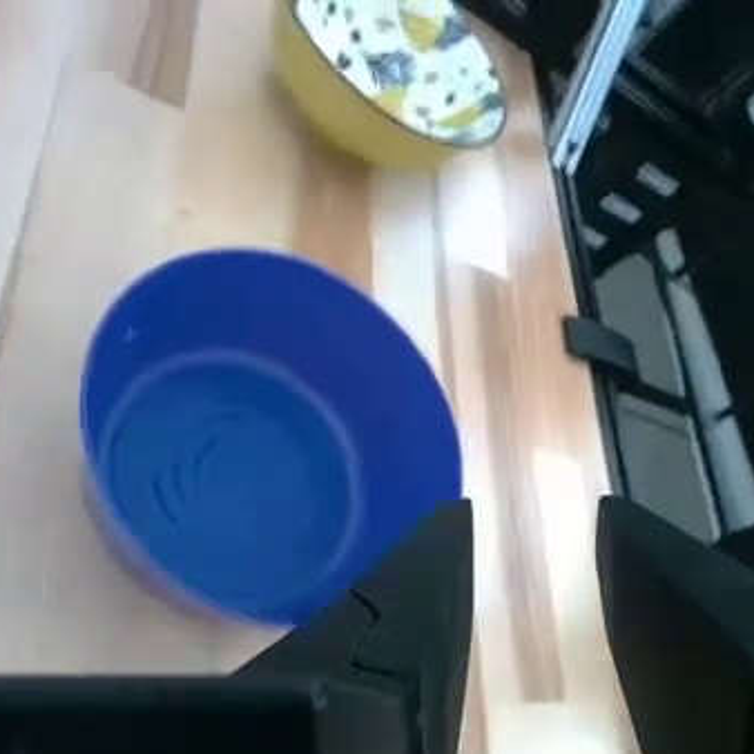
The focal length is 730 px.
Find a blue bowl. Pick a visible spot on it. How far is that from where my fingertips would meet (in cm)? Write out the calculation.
Where the fingertips would meet: at (542, 535), depth: about 11.0 cm
Blue bowl: at (275, 447), depth: about 26.3 cm
Ahead = object depth - fingertip depth = 26.3 - 11.0 = 15.3 cm
Right of the fingertips: about -8.3 cm
Down from the fingertips: about -0.5 cm
Distance = sqrt(ahead^2 + right^2 + down^2) = sqrt(15.3^2 + (-8.3)^2 + (-0.5)^2) = 17.4 cm
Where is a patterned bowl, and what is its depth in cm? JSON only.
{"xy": [384, 63], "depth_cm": 38.0}
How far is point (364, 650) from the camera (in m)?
0.06
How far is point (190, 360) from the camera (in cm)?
25.3
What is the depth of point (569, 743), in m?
0.29
